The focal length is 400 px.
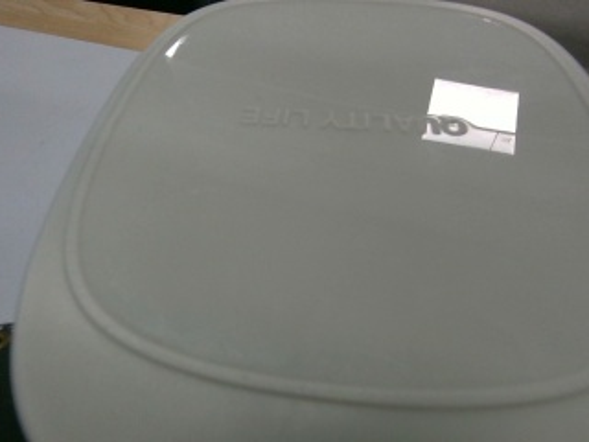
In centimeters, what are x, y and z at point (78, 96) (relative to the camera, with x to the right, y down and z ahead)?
(-13.6, -7.8, 25.2)

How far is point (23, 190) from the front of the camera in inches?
8.18

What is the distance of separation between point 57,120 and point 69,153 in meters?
0.033

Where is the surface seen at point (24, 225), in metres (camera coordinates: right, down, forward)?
(-0.130, 0.002, 0.194)

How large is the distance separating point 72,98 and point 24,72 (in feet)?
0.175

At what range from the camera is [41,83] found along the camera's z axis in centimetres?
26.3

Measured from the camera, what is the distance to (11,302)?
17.0 centimetres

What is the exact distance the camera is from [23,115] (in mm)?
244

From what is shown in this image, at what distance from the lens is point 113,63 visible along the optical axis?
0.895ft

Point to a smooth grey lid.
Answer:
(354, 229)

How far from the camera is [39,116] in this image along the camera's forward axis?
24.3 cm

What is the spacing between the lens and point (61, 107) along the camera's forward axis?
247mm

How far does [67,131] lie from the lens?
233mm
